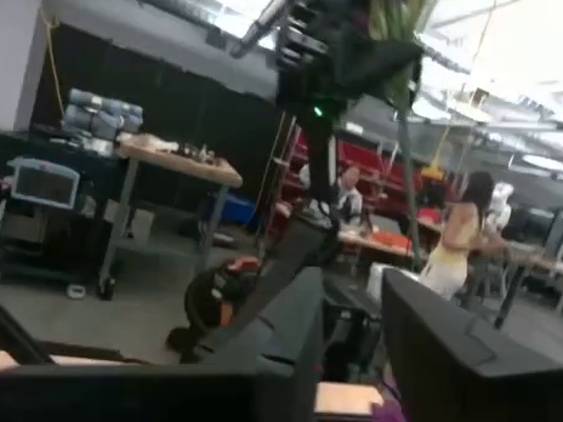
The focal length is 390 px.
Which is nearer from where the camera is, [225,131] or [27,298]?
[27,298]

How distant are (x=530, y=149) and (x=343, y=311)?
12.260ft

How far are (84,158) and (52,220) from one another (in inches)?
19.02

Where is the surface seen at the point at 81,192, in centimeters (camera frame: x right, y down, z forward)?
(-115.3, -10.8, 238.4)

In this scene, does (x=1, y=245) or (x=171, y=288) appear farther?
(x=171, y=288)

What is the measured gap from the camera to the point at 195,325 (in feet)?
6.799

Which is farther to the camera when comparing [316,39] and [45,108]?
[45,108]

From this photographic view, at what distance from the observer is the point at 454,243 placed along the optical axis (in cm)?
247.3

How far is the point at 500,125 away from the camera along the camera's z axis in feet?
14.994

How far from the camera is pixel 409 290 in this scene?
0.087m

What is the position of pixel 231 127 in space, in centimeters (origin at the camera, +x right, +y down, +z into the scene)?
(-53.4, -90.1, 433.3)

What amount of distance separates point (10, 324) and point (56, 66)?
13.665 feet

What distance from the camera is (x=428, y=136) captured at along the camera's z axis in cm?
474.6

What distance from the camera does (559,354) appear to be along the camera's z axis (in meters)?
3.587

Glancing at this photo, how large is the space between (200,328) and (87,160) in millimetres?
1164

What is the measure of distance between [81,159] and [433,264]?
2247 mm

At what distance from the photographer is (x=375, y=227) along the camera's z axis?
11.598 feet

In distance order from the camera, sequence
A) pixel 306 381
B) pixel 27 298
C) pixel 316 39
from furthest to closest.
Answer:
1. pixel 27 298
2. pixel 316 39
3. pixel 306 381

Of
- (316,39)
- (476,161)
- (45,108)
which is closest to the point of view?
(316,39)

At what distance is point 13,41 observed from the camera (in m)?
4.195

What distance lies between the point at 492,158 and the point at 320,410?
4.836m

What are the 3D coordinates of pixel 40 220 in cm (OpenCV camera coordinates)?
(-143.1, 5.6, 246.3)

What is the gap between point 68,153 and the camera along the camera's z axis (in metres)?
2.313
